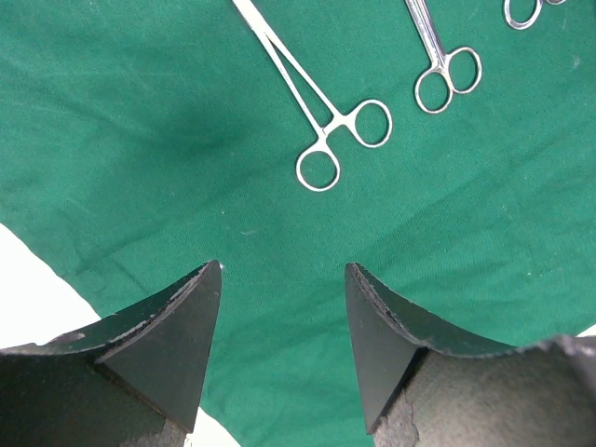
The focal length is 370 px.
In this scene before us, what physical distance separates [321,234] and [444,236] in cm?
9.9

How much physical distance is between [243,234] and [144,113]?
93mm

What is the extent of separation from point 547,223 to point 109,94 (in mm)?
330

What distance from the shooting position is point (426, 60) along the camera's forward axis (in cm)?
22.7

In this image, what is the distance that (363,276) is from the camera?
0.123 m

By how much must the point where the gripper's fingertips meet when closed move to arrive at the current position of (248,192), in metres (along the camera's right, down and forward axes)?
(-0.025, -0.039, 0.082)

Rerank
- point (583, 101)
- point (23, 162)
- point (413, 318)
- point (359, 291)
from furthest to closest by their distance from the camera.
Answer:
1. point (583, 101)
2. point (23, 162)
3. point (359, 291)
4. point (413, 318)

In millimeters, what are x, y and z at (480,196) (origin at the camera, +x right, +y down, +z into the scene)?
(137, -23, 272)

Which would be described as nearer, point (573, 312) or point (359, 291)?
point (359, 291)

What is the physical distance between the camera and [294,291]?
26.4 centimetres

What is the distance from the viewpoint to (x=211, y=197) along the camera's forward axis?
0.748 feet

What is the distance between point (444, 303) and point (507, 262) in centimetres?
6.3

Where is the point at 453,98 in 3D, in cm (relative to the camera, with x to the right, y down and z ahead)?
(10.4, -8.5, 24.0)

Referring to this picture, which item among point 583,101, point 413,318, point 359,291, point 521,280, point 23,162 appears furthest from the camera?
point 521,280

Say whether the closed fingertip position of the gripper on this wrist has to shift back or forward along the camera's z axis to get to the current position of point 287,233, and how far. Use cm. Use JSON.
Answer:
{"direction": "forward", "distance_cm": 9.8}

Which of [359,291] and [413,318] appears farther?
[359,291]

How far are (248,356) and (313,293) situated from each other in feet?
0.230

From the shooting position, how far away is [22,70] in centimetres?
18.1

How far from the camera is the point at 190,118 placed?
0.683 ft

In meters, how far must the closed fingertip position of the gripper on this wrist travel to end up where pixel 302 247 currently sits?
0.104

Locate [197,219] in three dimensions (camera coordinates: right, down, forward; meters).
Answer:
(-0.062, -0.005, 0.231)

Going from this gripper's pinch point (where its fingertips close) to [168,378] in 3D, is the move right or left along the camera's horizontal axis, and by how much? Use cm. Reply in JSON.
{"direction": "left", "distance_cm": 2.6}

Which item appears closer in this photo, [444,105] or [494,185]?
[444,105]

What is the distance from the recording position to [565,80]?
0.252m

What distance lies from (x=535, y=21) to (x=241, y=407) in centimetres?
34.8

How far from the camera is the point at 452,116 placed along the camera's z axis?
0.244m

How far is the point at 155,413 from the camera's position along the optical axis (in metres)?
0.082
